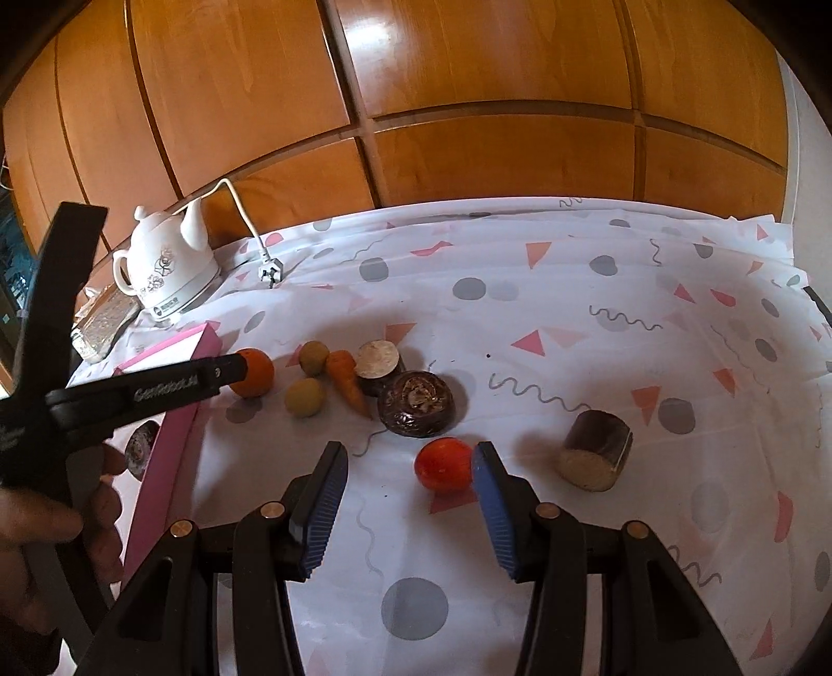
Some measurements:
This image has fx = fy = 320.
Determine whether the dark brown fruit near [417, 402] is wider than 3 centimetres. Yes
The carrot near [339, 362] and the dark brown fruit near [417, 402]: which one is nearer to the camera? dark brown fruit
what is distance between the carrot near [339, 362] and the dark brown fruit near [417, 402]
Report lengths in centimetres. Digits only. 7.2
